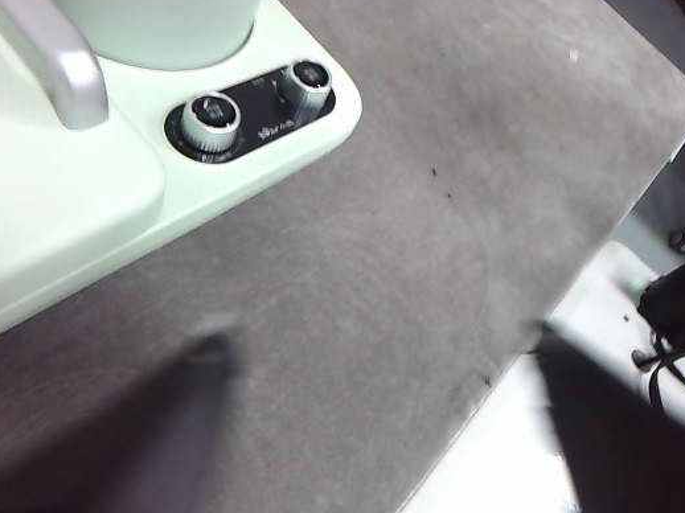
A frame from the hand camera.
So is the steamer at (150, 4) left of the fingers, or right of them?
left

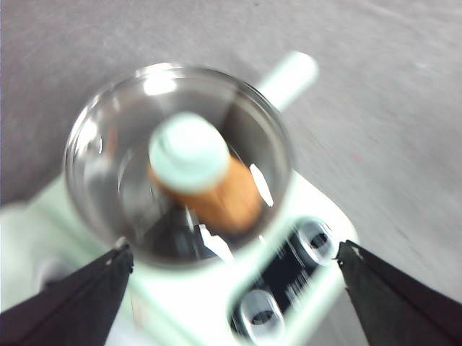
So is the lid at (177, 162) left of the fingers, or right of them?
left

